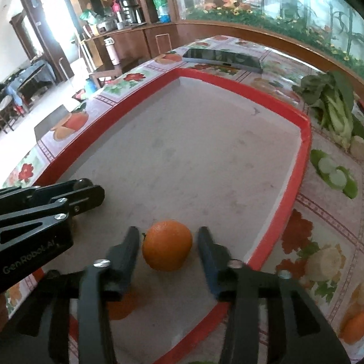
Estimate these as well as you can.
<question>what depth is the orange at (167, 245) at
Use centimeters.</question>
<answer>9.1</answer>
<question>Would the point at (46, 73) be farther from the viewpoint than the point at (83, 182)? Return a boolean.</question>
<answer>True</answer>
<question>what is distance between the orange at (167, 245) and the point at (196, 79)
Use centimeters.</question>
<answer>22.1</answer>
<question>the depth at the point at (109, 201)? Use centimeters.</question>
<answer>14.6</answer>
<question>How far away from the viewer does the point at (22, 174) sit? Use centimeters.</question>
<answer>17.4</answer>
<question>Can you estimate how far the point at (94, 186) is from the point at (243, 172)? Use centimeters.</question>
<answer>13.0</answer>
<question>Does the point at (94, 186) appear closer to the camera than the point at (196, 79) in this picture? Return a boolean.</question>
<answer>True</answer>
